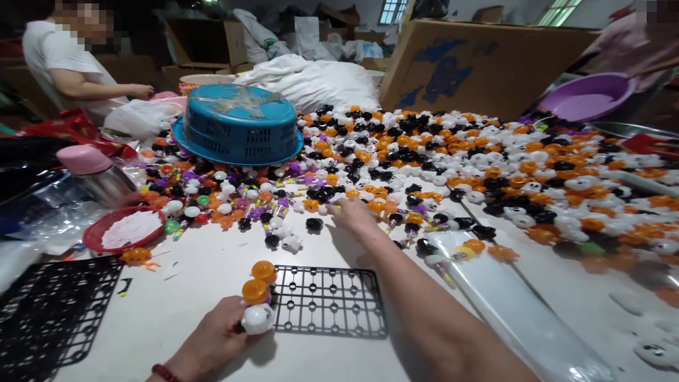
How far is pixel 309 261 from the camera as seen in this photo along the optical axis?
43.1 cm

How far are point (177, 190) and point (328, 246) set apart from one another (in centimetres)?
40.4

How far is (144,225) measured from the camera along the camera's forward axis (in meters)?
0.403

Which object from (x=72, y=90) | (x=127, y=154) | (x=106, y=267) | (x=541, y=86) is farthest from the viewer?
(x=541, y=86)

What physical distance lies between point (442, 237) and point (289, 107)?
1.960 ft

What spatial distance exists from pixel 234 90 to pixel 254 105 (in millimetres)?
99

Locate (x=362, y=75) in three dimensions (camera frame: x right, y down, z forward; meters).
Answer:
(0.094, -0.687, 0.971)

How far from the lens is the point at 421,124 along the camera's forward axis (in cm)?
84.3

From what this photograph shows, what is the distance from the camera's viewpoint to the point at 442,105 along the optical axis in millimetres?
1143

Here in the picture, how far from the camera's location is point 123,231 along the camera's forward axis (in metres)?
0.392

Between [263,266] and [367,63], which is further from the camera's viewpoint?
[367,63]

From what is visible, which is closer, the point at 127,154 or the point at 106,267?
the point at 106,267

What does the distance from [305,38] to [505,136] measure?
3.337 m

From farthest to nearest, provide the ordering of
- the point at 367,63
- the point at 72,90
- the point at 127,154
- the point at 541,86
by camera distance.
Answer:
1. the point at 367,63
2. the point at 541,86
3. the point at 72,90
4. the point at 127,154

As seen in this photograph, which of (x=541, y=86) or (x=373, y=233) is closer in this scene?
(x=373, y=233)

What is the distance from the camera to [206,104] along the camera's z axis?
0.453 meters

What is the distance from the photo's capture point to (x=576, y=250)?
1.872ft

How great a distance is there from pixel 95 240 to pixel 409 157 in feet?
2.938

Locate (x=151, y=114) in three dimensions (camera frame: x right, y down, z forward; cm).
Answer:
(-59.7, -32.4, 57.6)

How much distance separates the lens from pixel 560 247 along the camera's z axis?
58.7 centimetres

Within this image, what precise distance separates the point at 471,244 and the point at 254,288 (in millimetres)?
455

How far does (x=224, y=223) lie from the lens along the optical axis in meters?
0.460

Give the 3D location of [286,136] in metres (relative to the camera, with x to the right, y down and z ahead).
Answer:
(-0.152, -0.205, 0.582)
